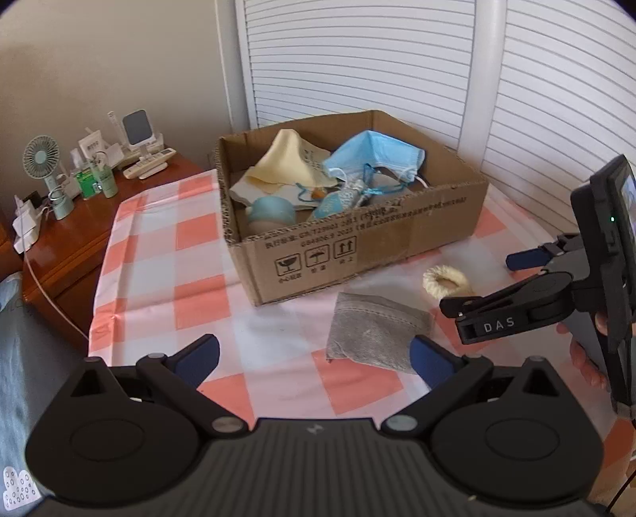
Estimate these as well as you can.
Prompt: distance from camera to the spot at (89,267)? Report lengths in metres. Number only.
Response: 0.447

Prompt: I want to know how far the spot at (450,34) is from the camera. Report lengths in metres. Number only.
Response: 0.355

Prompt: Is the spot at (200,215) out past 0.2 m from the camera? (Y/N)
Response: Y

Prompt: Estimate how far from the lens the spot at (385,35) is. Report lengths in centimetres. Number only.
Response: 44.5

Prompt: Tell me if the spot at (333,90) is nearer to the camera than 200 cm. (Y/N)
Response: Y

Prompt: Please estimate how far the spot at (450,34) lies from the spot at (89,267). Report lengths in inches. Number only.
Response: 30.9

